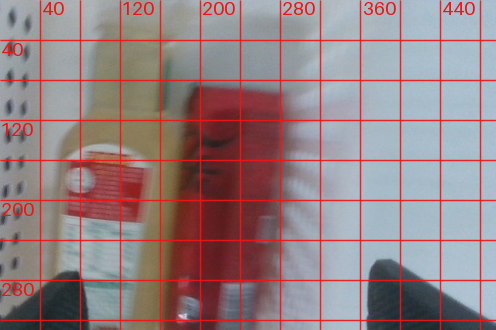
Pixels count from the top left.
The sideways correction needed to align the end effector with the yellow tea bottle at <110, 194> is five centimetres to the left.
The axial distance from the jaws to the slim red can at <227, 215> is twelve centimetres.
